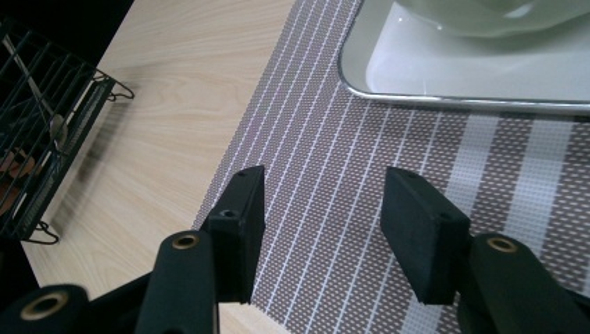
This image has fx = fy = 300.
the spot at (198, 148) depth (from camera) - 25.0 centimetres
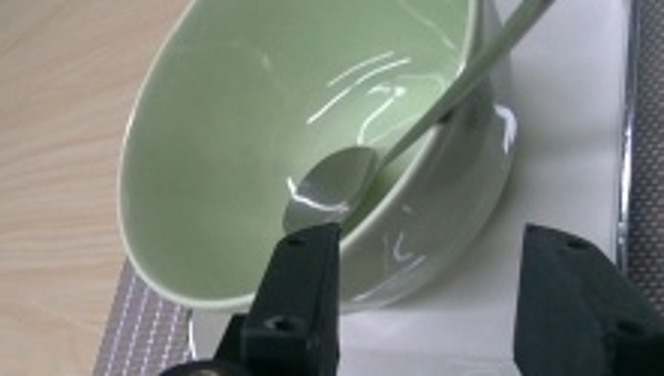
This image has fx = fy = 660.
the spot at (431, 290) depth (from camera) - 19.3 centimetres
